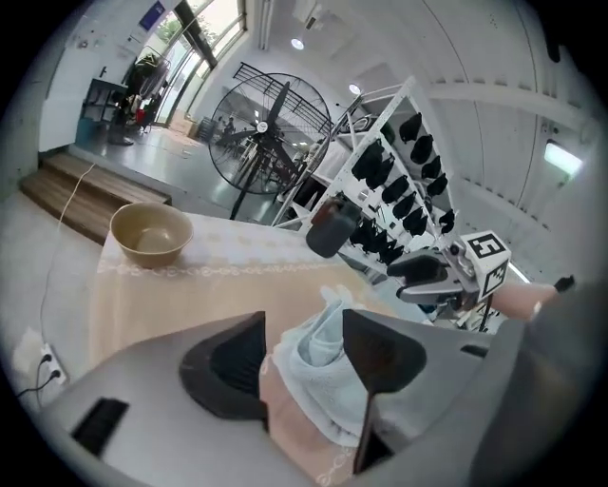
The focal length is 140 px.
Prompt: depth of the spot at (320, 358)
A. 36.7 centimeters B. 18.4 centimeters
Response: B

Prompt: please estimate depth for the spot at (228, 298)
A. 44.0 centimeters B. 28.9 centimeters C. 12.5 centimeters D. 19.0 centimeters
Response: D

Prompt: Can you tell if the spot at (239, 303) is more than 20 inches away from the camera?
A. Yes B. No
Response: B

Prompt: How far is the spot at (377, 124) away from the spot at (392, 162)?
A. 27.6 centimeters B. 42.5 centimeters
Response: A

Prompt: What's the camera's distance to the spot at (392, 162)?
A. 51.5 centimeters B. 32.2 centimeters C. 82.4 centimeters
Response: C

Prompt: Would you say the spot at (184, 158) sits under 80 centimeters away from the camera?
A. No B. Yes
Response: A

